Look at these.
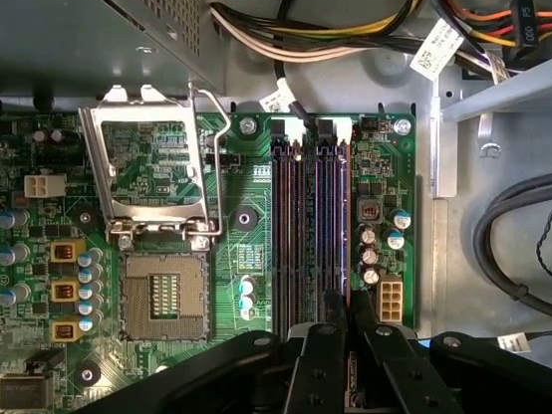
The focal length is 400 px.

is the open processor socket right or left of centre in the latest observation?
left
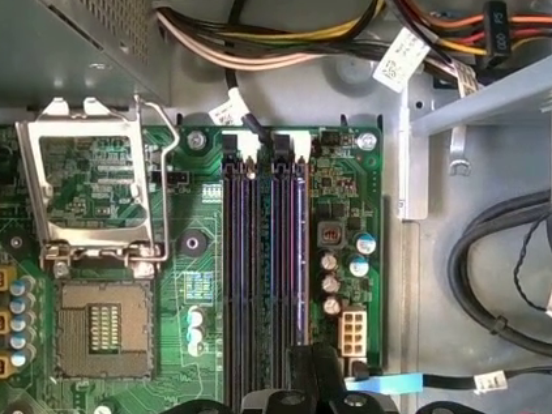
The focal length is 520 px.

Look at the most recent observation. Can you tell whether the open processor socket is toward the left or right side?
left
